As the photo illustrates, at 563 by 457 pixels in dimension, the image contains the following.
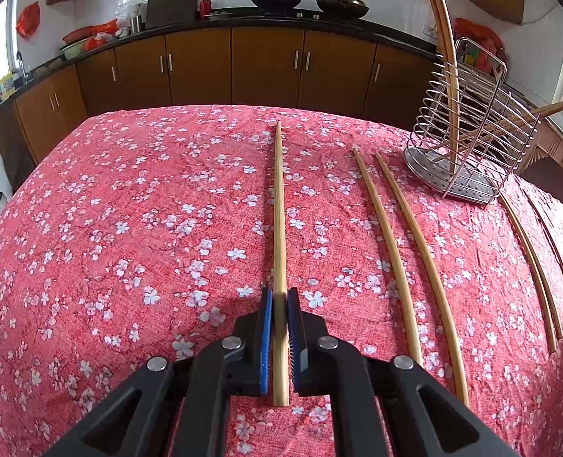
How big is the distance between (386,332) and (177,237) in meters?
0.141

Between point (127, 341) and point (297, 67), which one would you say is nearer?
point (127, 341)

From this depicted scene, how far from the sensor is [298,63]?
1.045 meters

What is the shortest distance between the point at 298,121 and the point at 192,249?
0.206 m

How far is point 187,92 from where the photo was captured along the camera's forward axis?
1.172m

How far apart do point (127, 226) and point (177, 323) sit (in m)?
0.085

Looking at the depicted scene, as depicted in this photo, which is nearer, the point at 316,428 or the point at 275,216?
the point at 316,428

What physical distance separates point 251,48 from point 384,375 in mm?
1352

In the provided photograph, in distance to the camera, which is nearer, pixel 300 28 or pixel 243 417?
pixel 243 417

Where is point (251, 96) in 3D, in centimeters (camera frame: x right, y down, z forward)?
(-16.7, -73.5, 120.6)

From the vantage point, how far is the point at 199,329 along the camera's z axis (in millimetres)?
112

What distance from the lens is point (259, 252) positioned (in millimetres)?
147

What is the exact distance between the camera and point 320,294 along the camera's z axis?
13.2cm

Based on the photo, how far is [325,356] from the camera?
6.9cm

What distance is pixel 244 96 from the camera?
3.949 feet

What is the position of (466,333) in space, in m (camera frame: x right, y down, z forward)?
(0.124, 0.069, 0.116)

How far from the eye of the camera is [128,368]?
0.298 ft

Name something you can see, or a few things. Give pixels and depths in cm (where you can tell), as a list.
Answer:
- red flowered tablecloth (123, 235): 14.5 cm
- wire utensil rack (466, 148)
- long wooden chopstick (278, 215): 16.4 cm
